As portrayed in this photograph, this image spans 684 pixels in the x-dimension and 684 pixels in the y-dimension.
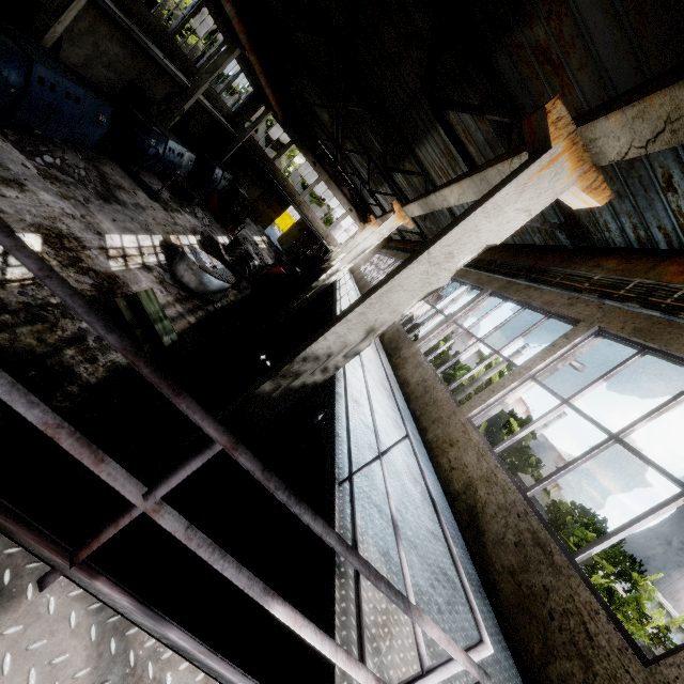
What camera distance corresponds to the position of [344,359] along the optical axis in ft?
14.0

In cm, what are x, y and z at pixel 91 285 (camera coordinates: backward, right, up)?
(-816, -598, 134)

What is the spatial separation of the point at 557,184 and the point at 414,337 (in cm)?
6103

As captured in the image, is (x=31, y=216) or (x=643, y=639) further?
(x=643, y=639)

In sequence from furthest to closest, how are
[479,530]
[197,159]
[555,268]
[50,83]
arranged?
[197,159]
[50,83]
[555,268]
[479,530]

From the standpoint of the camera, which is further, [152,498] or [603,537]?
[603,537]

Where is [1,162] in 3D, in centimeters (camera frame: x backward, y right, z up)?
(-842, -838, 441)

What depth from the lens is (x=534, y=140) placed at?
384 cm

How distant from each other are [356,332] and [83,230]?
942 cm

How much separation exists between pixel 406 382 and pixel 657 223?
560 cm

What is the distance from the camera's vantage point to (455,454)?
558cm

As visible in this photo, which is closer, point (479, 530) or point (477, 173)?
point (479, 530)

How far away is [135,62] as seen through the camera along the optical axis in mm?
18891

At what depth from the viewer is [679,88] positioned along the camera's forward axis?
2510mm

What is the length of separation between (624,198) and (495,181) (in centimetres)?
247

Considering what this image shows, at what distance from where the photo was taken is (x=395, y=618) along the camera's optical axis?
2.06 m

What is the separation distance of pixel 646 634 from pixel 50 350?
23014mm

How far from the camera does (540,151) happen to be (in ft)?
12.5

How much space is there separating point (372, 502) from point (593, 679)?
218cm

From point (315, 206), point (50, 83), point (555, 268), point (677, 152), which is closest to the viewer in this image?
point (677, 152)

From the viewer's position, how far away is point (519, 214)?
380cm

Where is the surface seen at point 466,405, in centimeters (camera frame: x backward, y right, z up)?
(-637, 232, -118)

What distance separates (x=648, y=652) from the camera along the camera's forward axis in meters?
17.2
